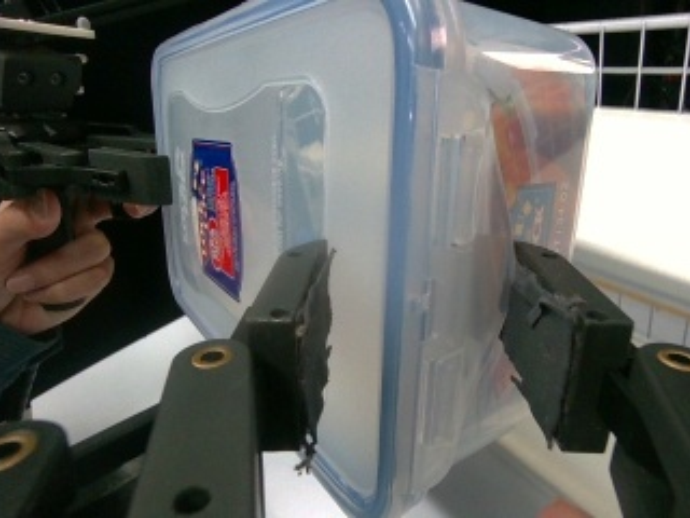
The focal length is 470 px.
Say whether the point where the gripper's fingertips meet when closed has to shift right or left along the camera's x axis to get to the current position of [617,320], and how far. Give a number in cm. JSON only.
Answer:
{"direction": "right", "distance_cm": 2.7}

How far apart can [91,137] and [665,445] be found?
0.968 ft

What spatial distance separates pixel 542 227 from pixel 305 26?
0.249 feet

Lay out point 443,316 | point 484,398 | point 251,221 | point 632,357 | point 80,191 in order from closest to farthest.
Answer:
point 632,357 → point 443,316 → point 484,398 → point 251,221 → point 80,191

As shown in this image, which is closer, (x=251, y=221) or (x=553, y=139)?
(x=553, y=139)

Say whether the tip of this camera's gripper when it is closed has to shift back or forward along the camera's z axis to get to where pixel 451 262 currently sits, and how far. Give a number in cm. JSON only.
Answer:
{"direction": "back", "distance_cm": 2.4}

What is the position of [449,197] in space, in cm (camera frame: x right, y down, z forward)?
(1.9, -1.1, 8.4)

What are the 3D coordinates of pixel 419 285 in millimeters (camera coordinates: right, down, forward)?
(14, 5, 85)

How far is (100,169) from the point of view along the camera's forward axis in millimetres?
222

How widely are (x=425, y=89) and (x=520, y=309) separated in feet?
0.15

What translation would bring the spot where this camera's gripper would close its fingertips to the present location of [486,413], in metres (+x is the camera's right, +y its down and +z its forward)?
(0.023, 0.035, 0.011)

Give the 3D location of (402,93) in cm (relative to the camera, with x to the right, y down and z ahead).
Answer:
(1.0, -2.7, 7.7)

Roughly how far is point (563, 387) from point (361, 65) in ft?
0.22

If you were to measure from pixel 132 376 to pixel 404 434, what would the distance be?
505mm

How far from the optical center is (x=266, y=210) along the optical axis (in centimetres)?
15.8

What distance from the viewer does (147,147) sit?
26.7 cm

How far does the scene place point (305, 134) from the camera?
0.370ft

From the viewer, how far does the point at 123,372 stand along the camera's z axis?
1.757 feet

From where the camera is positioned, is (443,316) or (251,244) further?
(251,244)

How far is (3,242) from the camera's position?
0.24m

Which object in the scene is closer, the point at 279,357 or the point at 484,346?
the point at 279,357

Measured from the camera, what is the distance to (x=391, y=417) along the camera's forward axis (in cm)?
8.9

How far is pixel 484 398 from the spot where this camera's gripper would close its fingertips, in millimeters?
36

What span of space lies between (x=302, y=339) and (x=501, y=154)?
0.183 feet

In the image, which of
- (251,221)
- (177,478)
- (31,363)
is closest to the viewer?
(177,478)

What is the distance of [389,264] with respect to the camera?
8.6 cm

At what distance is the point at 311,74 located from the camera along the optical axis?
4.00 inches
